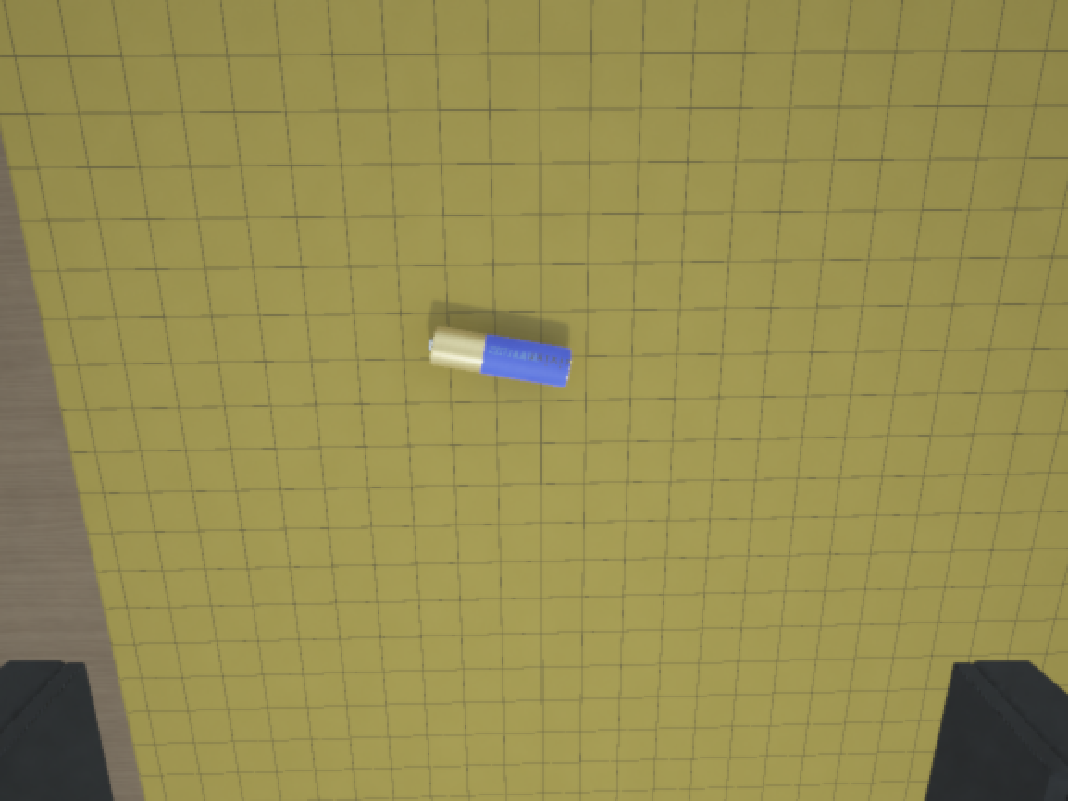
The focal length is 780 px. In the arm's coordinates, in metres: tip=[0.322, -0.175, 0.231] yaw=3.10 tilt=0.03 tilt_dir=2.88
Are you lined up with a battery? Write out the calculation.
Battery: pixel (500, 356)
Spot straight below the gripper: (507, 366)
Gap right in the picture ≈ -0.002 m
Gap up in the picture ≈ 0.004 m
Picture right, in the arm's axes = (cos(yaw), sin(yaw)) = (cos(3.10), sin(3.10)) = (-0.999, 0.042)
Picture up, in the arm's axes = (-sin(yaw), cos(yaw)) = (-0.042, -0.999)
Move = gap right × picture right + gap up × picture up = -0.002 × (-0.999, 0.042) + 0.004 × (-0.042, -0.999) = (0.002, -0.004) m
New position = tip + move = (0.322, -0.175) + (0.002, -0.004) = (0.324, -0.179) m
Length of the move = √(0.002² + (-0.004)²) = 0.004 m
Lined up (within 0.02 m)? 0.004 < 0.02, so yes
